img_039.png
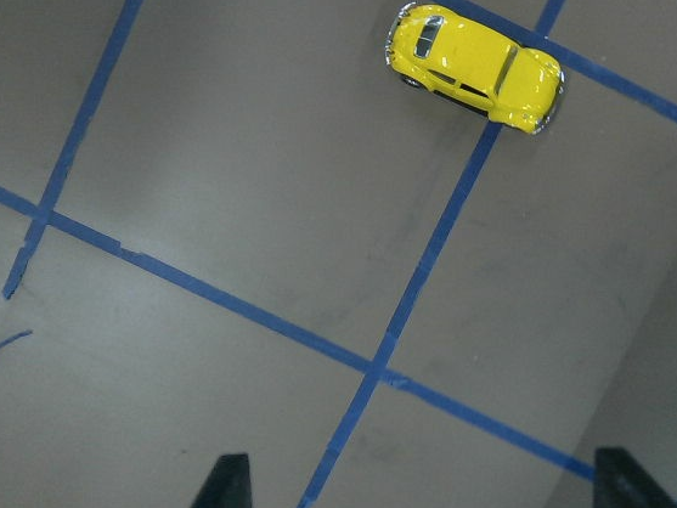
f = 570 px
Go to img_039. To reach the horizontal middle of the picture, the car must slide left.
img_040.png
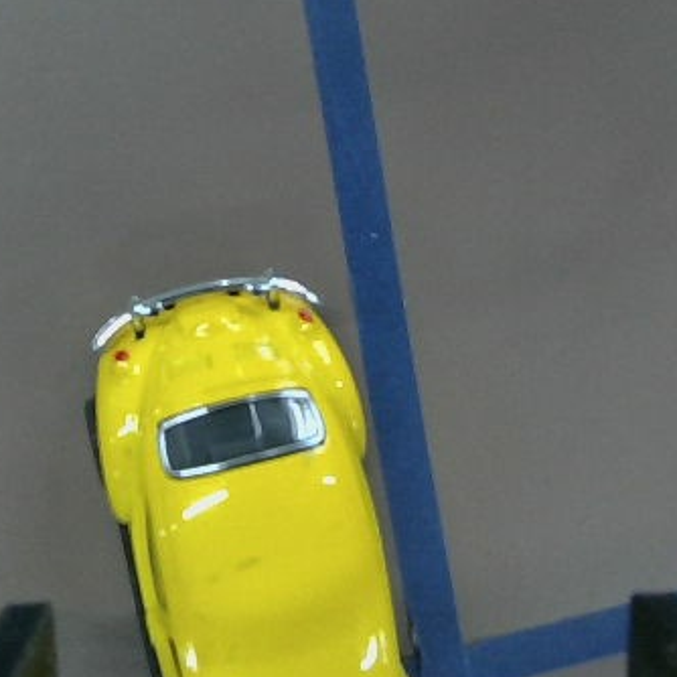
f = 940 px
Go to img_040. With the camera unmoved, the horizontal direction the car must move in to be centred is right.
